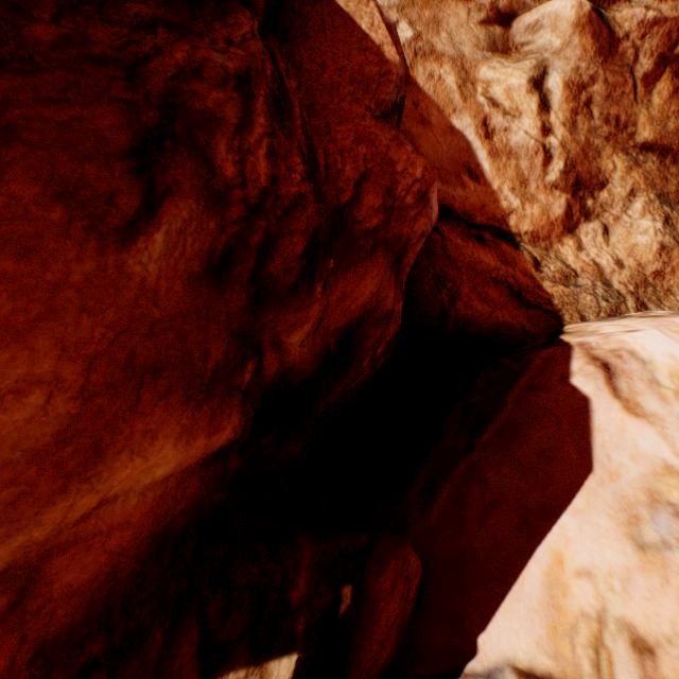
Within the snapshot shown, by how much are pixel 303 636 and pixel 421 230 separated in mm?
4585

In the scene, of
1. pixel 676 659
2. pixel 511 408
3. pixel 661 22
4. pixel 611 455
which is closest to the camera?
pixel 676 659

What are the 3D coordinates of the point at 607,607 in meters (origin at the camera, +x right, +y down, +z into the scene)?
(2.71, 2.71, 3.44)

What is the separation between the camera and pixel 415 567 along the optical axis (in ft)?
10.4

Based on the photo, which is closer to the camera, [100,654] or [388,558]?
[100,654]

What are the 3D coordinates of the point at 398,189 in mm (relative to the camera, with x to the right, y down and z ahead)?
(749, -1910, 4320)

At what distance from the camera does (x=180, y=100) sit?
2652mm

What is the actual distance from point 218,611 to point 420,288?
6.57 metres

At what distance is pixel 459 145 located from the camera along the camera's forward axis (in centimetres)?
764

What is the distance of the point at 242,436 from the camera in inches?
124

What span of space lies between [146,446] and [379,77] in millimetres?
5072

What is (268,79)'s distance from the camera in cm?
327

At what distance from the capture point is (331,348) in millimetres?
4262

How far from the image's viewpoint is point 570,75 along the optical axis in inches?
298

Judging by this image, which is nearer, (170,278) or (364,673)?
(170,278)

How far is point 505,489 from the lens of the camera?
4438 mm

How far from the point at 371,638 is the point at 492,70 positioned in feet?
33.5

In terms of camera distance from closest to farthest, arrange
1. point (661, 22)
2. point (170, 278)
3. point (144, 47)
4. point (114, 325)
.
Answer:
1. point (114, 325)
2. point (170, 278)
3. point (144, 47)
4. point (661, 22)

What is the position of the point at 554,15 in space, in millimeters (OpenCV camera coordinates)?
(4657, -7026, 7359)

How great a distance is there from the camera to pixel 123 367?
208 centimetres

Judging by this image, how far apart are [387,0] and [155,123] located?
768 centimetres

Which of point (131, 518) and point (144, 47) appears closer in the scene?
point (131, 518)

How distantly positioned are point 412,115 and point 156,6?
18.5 ft
